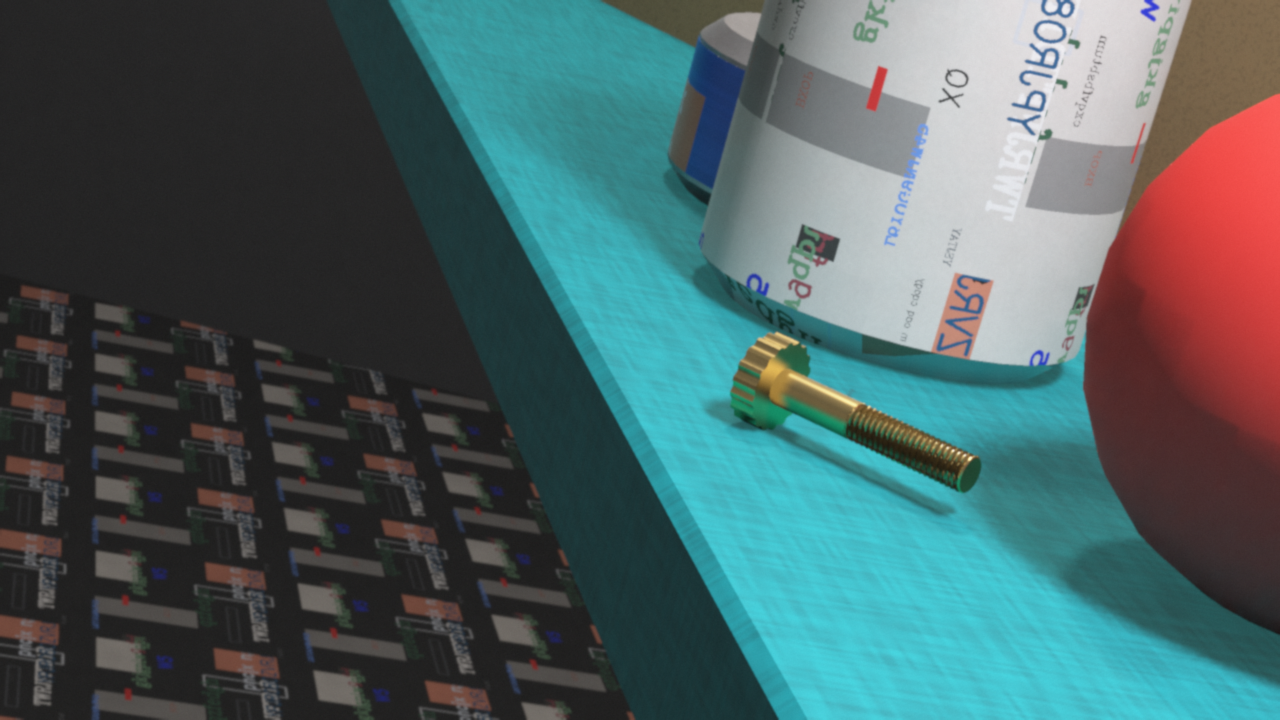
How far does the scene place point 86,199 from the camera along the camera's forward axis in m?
3.351

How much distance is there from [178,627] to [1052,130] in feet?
6.993

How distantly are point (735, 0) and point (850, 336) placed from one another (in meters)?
0.286

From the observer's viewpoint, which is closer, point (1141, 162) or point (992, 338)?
point (992, 338)

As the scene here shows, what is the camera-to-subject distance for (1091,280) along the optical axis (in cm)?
45.6

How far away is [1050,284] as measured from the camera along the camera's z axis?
1.462ft

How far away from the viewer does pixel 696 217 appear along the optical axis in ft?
1.712

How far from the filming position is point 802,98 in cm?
44.2

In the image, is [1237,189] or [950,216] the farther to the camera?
[950,216]

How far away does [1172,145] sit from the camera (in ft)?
1.916

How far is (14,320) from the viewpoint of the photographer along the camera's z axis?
3217mm

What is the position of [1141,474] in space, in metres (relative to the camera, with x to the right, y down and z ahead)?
(0.067, 0.015, 0.349)

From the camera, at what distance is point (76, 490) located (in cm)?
274.3

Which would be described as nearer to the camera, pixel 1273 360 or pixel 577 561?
pixel 1273 360

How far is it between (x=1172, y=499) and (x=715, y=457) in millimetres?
67

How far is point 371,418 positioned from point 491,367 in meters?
2.755

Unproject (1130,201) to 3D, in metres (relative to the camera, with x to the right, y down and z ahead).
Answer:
(0.112, -0.036, 0.593)

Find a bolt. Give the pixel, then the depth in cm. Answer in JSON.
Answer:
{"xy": [790, 392], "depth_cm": 38.8}
